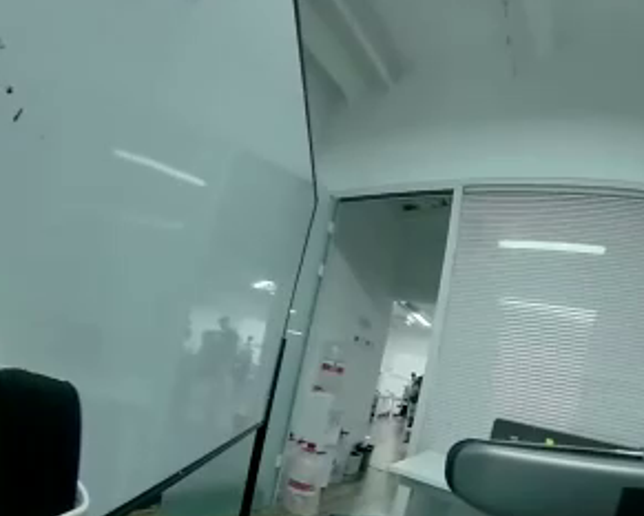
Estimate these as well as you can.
Question: Would point (328, 297) be farther from the viewpoint than point (523, 160)? (yes/no)
Answer: yes

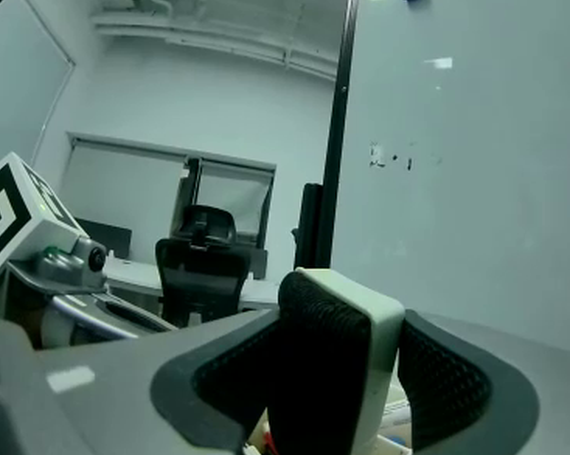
Question: Would point (412, 177) be farther from the viewpoint than point (336, 291)? (yes/no)
Answer: yes

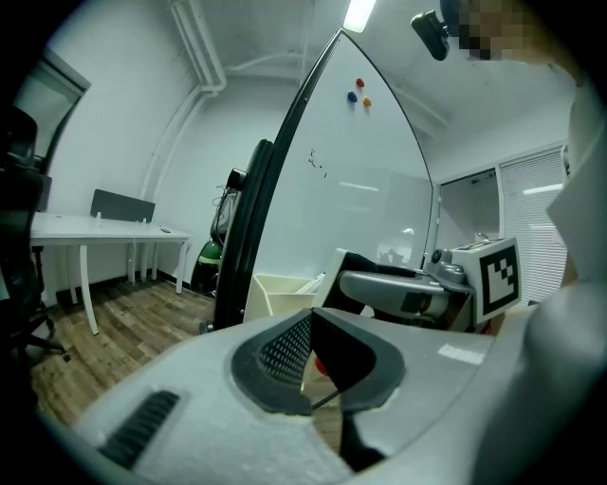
Question: Would point (200, 308) be farther from the viewpoint than point (292, 268)? (yes/no)
Answer: yes

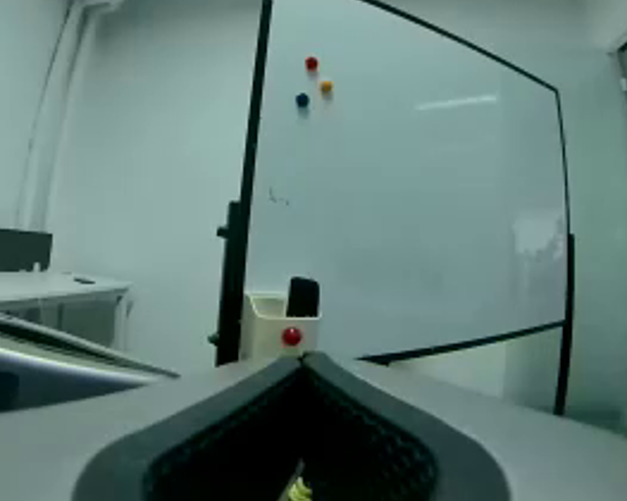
Question: Would point (456, 366) be farther from the viewpoint than point (387, 194)? (yes/no)
Answer: yes

